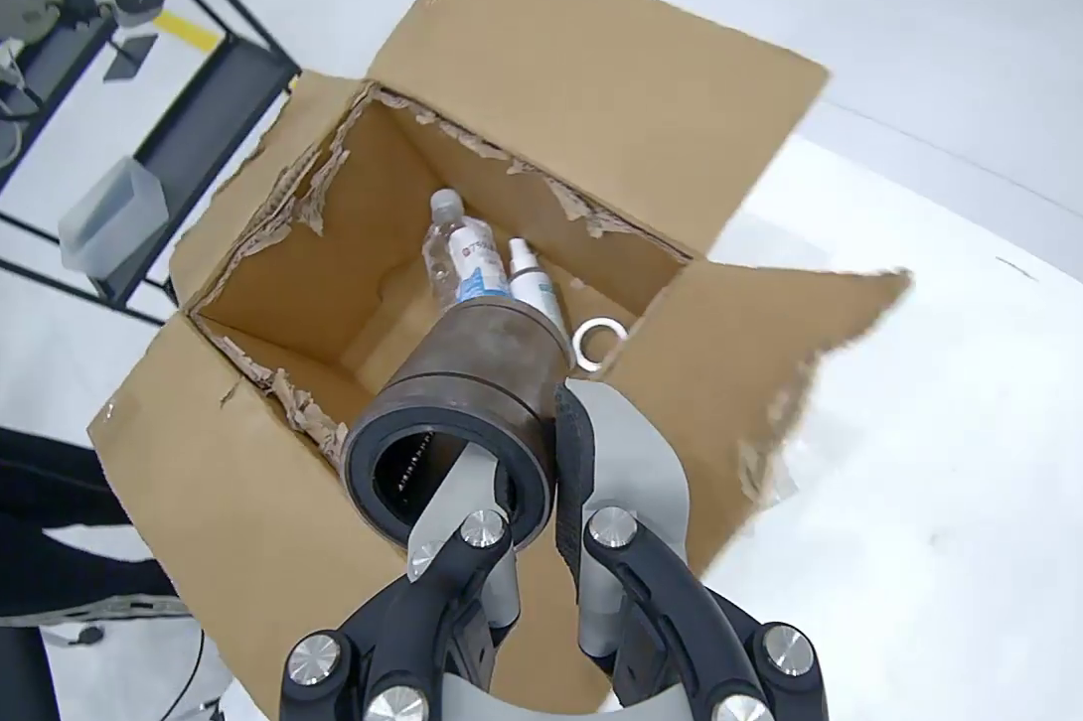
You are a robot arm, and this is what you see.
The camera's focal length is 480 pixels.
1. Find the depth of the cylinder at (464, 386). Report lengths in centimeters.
It's roughly 10.6 cm from the lens.
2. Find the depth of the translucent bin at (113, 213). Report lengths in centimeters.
It's roughly 109.7 cm from the lens.
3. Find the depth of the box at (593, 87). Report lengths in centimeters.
It's roughly 28.6 cm from the lens.
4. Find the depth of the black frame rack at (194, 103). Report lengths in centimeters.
It's roughly 120.7 cm from the lens.
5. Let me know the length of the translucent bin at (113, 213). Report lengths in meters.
0.296 m or so.
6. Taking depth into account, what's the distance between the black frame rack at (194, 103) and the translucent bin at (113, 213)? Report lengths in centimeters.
roughly 36.5 cm
